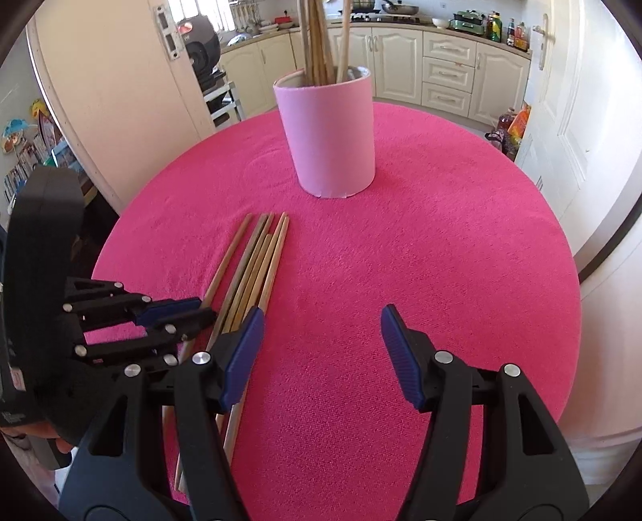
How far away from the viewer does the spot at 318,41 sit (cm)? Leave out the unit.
17.4
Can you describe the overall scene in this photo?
A round table with a bright pink top holds a bundle of thin wooden sticks and a light pink cup with more sticks in it. Black gripper fingers with blue tips reach in from the bottom and left. Behind the table, a doorway leads to a kitchen with cream cabinets and a cluttered countertop.
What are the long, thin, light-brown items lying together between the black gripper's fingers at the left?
Wooden sticks, like chopsticks
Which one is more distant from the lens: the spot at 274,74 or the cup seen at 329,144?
spot at 274,74
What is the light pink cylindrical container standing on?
The bright pink round table
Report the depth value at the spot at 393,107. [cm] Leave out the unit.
34.7
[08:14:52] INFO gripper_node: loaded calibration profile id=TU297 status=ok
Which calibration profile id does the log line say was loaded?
TU297
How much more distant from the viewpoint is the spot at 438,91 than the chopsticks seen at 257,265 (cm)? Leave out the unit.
134.2
